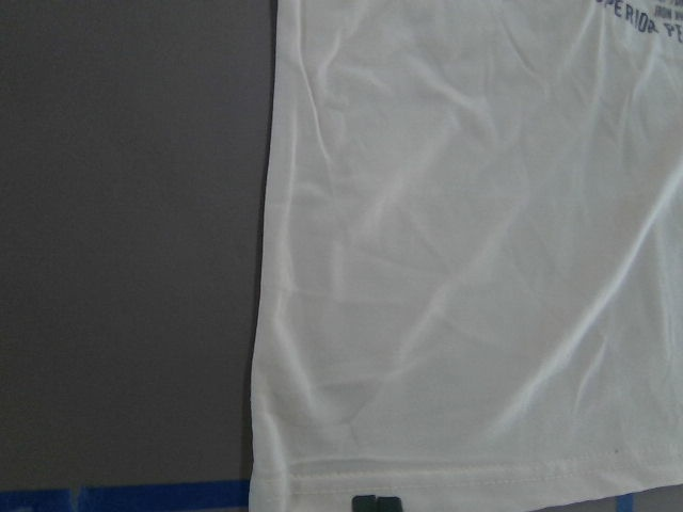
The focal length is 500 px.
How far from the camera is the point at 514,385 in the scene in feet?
0.725

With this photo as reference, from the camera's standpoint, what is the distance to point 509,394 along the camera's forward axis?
220mm

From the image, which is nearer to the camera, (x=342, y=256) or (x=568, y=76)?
(x=342, y=256)

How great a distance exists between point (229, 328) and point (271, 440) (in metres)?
0.046

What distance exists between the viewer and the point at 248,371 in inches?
7.48

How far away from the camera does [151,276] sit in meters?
0.182

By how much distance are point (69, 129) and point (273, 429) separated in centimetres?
13.3

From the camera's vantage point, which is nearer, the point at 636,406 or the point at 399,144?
the point at 399,144

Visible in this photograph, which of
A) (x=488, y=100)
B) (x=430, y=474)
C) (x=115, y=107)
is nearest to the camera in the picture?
(x=115, y=107)

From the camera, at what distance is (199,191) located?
7.43 inches

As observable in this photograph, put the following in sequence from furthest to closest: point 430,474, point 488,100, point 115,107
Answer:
point 488,100 > point 430,474 > point 115,107

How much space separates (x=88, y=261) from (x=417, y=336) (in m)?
0.131

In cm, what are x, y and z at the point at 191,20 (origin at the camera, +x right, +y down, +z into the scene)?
(-5.8, -9.2, 19.2)

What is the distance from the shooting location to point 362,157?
208mm

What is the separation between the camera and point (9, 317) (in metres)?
0.168

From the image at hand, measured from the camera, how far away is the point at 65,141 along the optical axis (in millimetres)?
177

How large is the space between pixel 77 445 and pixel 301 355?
3.29 inches

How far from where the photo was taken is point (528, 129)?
232mm

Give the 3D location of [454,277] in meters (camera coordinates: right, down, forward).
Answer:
(0.049, 0.008, 0.216)

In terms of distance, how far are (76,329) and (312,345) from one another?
8.5 centimetres

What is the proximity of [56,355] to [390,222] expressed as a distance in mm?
135

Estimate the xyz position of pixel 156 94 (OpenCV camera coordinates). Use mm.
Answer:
(-70, -62, 187)

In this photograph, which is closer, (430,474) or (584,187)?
(430,474)
